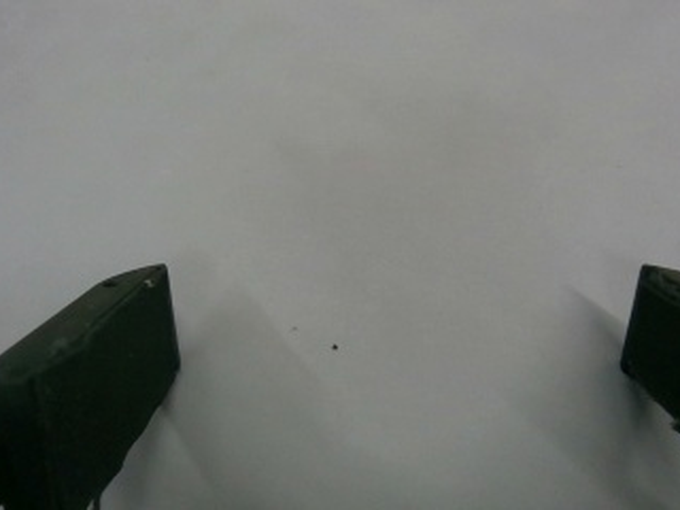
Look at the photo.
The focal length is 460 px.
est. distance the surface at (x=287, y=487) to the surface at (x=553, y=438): 5.2 centimetres
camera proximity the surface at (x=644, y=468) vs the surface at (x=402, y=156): the surface at (x=644, y=468)
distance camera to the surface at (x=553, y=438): 8.8 centimetres
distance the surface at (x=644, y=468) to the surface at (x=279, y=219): 9.2 centimetres
